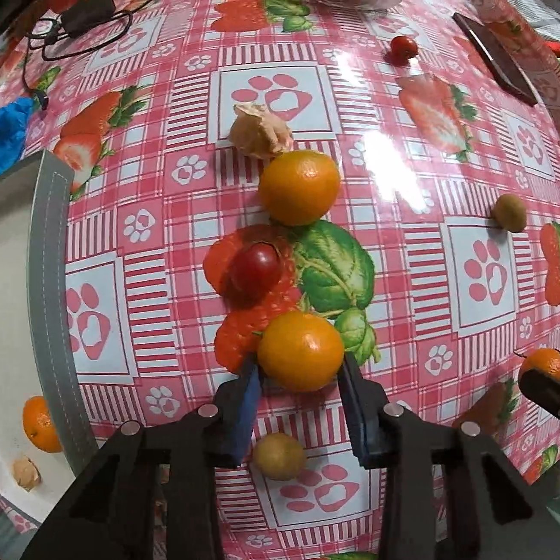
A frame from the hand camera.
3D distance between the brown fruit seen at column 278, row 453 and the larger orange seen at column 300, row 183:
12.0cm
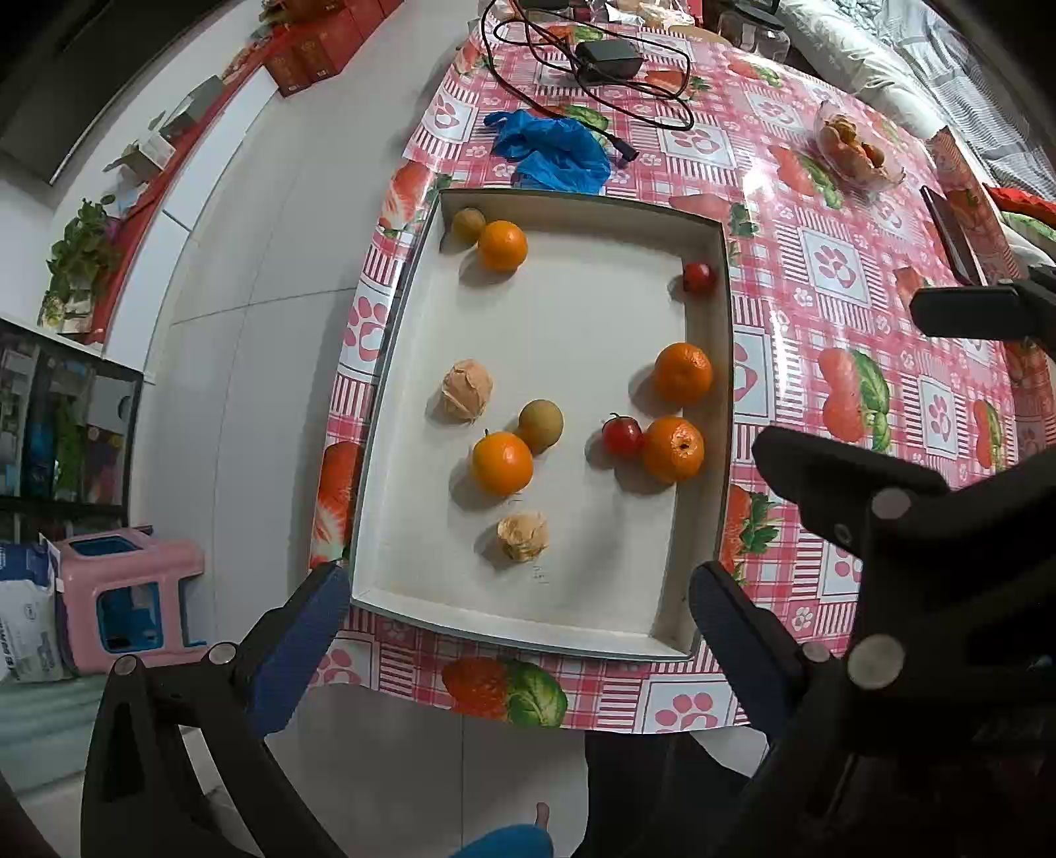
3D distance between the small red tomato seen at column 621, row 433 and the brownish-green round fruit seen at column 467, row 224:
17.9cm
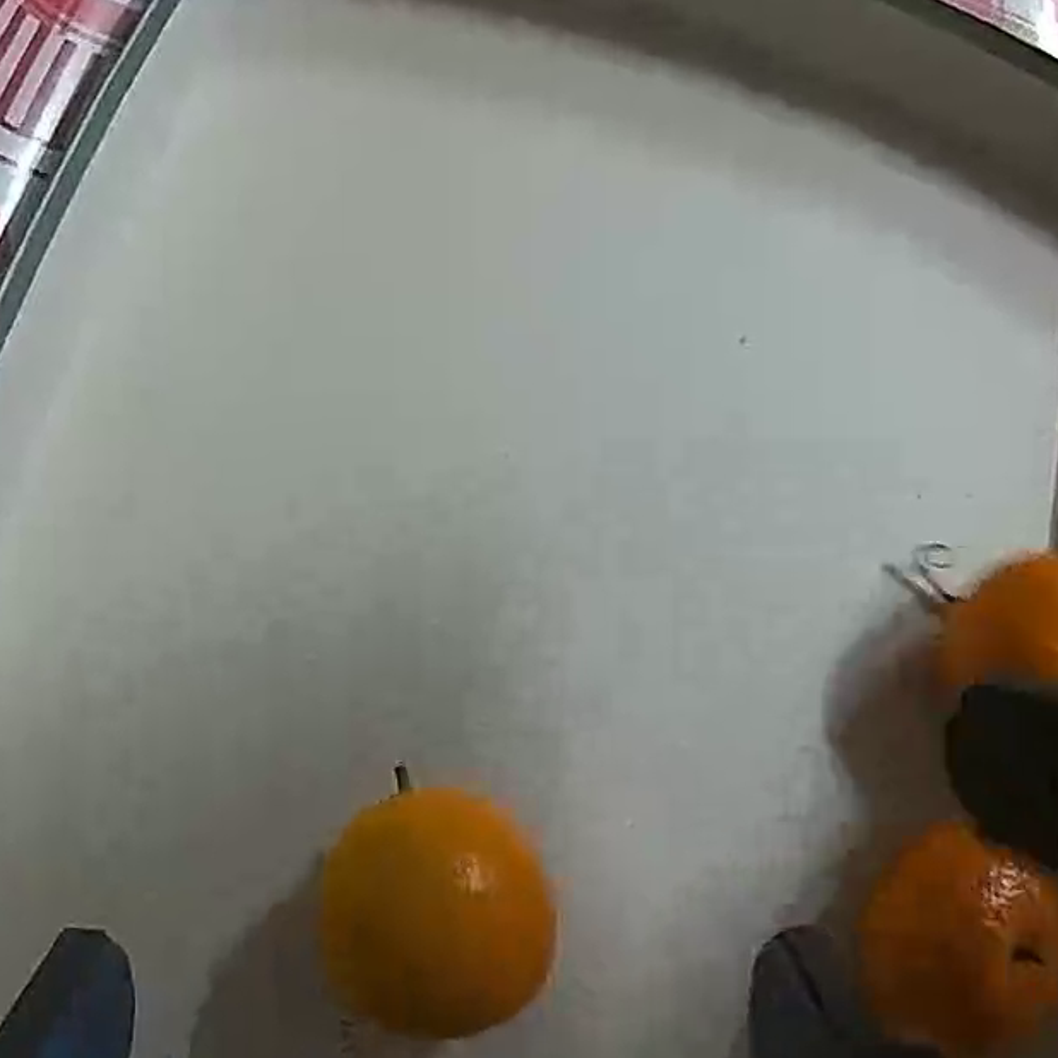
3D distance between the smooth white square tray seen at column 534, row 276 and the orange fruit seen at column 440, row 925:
11.4cm
